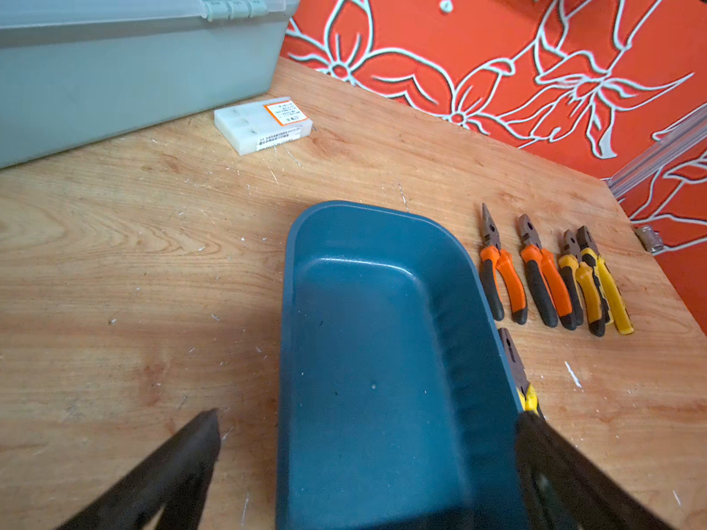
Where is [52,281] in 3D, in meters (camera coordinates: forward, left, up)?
(0.202, 0.197, -0.010)

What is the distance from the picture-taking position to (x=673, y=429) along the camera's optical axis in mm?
346

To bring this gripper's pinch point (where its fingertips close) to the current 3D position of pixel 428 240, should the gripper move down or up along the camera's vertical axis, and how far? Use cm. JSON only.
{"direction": "up", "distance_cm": 7.0}

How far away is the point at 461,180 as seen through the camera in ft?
1.460

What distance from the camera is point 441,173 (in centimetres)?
43.6

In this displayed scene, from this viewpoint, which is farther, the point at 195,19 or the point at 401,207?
the point at 401,207

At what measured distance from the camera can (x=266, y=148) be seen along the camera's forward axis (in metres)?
0.330

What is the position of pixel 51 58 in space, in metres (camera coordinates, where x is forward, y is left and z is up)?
(0.188, 0.188, 0.121)

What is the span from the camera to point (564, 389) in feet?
1.029

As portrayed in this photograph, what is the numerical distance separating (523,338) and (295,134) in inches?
13.41

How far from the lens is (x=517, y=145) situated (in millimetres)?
607

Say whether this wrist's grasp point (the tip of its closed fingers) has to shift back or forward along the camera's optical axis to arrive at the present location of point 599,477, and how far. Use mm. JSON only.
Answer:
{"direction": "back", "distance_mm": 28}

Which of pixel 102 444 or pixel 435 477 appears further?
pixel 435 477

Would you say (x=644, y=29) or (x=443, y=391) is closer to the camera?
(x=443, y=391)

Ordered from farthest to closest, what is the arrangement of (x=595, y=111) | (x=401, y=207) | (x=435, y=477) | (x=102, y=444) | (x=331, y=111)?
1. (x=595, y=111)
2. (x=331, y=111)
3. (x=401, y=207)
4. (x=435, y=477)
5. (x=102, y=444)

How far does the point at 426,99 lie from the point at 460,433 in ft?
1.617

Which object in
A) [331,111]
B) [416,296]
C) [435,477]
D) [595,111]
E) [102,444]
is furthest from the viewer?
[595,111]

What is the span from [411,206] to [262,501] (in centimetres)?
30.5

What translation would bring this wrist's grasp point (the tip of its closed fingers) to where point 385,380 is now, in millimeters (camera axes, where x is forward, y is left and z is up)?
(149, -24, -40)

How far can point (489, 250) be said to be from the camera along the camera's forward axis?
1.175ft

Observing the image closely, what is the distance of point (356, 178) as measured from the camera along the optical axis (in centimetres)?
36.0

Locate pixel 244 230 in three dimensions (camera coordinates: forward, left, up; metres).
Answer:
(0.270, 0.098, 0.029)

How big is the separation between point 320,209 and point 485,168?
381 mm

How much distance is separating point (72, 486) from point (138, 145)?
244mm

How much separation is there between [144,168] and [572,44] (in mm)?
629

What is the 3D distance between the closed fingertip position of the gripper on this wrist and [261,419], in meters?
0.136

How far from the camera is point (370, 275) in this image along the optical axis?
0.291m
